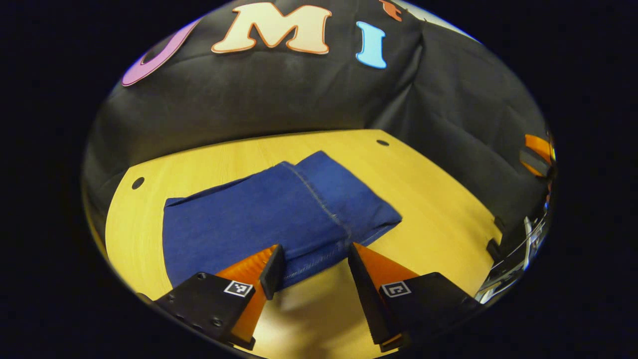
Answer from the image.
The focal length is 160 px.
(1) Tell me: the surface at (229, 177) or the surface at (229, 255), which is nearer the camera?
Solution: the surface at (229, 255)
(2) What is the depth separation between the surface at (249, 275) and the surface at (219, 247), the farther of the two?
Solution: approx. 81 millimeters
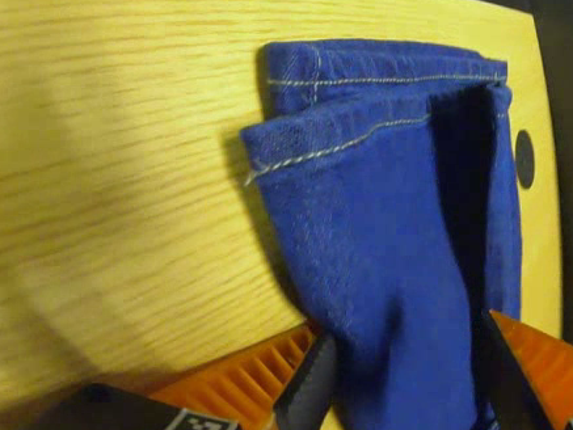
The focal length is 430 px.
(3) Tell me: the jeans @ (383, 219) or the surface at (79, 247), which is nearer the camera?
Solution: the surface at (79, 247)
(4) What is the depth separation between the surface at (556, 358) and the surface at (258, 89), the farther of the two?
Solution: approx. 30 millimeters
